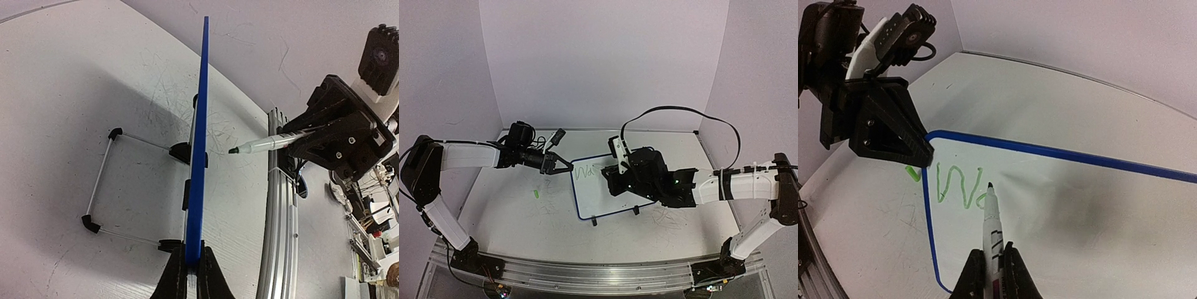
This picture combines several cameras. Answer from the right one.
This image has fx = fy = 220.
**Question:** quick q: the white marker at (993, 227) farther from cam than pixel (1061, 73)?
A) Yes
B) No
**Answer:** B)

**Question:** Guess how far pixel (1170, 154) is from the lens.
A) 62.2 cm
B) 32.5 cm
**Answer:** B)

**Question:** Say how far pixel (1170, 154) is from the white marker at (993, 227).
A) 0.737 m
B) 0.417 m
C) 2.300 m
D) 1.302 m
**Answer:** B)

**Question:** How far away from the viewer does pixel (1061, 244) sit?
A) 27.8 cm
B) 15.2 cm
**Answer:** B)

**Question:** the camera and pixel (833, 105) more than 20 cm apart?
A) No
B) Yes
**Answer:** A)

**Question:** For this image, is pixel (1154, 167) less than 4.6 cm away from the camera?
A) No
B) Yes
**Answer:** A)

